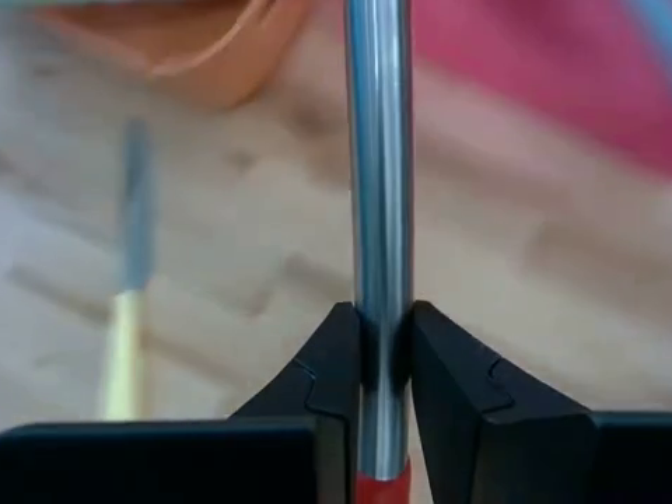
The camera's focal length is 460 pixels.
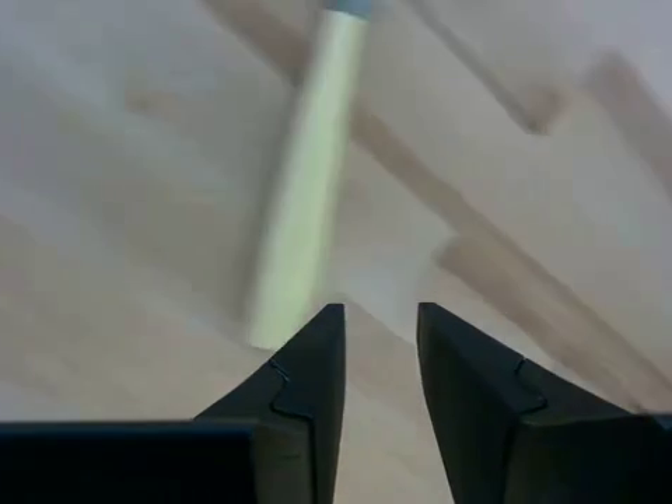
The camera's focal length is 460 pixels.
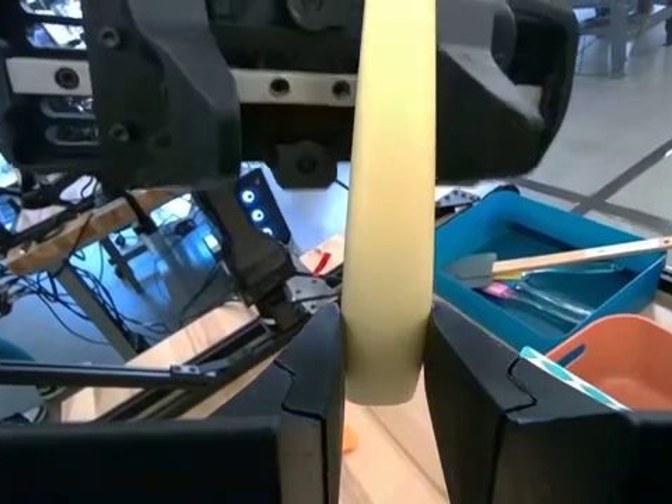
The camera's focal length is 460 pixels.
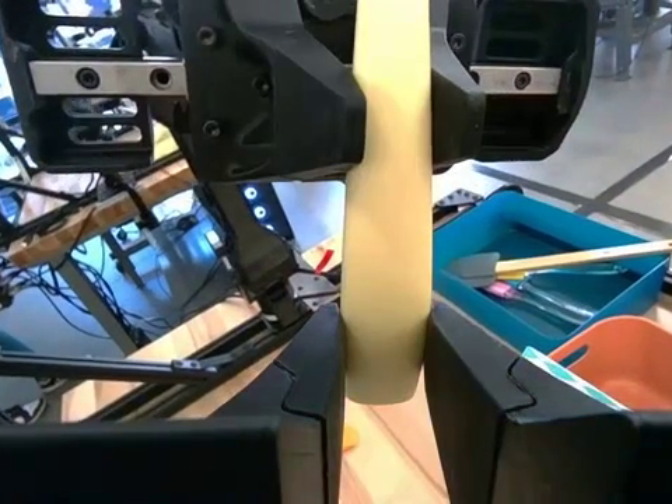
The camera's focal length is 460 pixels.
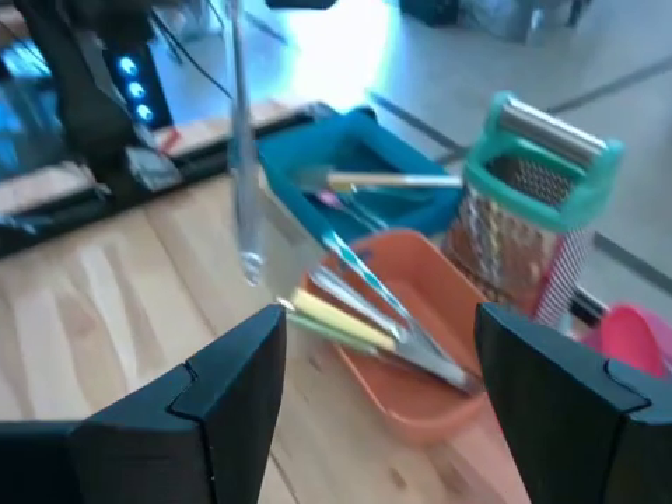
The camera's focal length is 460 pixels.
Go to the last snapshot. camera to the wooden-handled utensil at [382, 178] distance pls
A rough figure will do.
Approx. 62 centimeters.
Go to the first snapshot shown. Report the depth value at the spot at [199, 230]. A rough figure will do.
Approx. 28 centimeters.
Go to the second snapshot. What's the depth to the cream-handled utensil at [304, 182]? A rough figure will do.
Approx. 15 centimeters.
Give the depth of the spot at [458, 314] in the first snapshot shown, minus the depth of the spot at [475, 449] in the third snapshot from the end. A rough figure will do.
19 centimeters.
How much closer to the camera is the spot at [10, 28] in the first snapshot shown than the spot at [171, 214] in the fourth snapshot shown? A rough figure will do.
244 centimeters.
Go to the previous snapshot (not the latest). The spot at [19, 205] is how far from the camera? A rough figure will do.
Approx. 167 centimeters.
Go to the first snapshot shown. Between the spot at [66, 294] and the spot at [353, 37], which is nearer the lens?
The spot at [353, 37].
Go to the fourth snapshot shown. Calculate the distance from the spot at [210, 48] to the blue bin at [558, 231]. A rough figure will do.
Approx. 60 centimeters.
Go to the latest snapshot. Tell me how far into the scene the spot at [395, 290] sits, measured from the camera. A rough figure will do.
Approx. 54 centimeters.
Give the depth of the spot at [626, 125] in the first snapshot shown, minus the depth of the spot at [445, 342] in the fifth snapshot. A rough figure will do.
-23 centimeters.
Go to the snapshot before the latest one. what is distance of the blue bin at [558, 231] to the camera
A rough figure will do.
Approx. 62 centimeters.
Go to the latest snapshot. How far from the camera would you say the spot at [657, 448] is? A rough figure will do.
Approx. 5 centimeters.
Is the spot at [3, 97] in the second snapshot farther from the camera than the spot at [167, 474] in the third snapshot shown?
Yes.
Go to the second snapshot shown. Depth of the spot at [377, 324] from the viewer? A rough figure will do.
Approx. 17 centimeters.
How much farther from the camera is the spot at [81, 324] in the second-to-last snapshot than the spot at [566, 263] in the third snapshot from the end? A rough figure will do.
124 centimeters.
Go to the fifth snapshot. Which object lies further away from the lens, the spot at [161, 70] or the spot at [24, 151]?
The spot at [161, 70].
